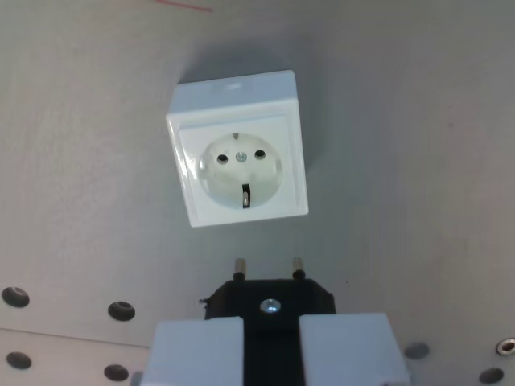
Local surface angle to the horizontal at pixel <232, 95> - 87 degrees
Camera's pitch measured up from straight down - 28 degrees
